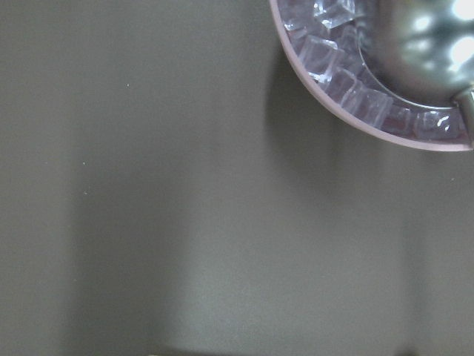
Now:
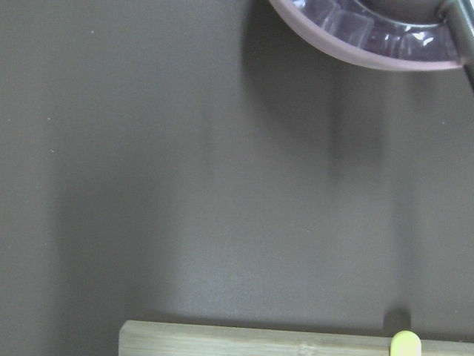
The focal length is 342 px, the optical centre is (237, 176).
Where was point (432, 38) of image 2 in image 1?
[447, 116]
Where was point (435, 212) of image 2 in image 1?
[444, 262]
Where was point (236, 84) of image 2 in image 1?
[259, 137]
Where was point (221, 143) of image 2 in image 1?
[244, 191]
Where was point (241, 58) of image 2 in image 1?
[264, 113]
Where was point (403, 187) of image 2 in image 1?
[413, 237]
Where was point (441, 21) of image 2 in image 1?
[454, 106]
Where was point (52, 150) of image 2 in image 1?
[85, 192]
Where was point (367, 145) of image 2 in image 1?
[381, 197]
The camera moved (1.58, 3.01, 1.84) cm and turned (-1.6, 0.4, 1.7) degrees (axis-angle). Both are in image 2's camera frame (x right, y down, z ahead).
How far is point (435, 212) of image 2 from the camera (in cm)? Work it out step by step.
Same point in image 1: (444, 262)
Lens distortion: small
Without the rotation = (444, 262) rotated by (1.6, -0.4, -1.7) degrees = (442, 246)
Shift in y = 246 − 212 = 34 px
Pixels from centre = 246 − 176 = 70 px
Depth = (focal length × move down − pixels from centre × move ahead) ÷ shift = (342 × 3.01 − 70 × 1.84) ÷ 34 = (1029.42 − 128.8) ÷ 34 = 900.62 ÷ 34 = 26.5 cm
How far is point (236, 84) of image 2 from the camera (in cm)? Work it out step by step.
Same point in image 1: (259, 137)
Lens distortion: small
Without the rotation = (259, 137) rotated by (1.6, -0.4, -1.7) degrees = (255, 127)
Shift in y = 127 − 84 = 43 px
Pixels from centre = 127 − 176 = -49 px
Depth = (focal length × move down − pixels from centre × move ahead) ÷ shift = (342 × 3.01 − (-49) × 1.84) ÷ 43 = (1029.42 − (-90.16)) ÷ 43 = 1119.58 ÷ 43 = 26.0 cm
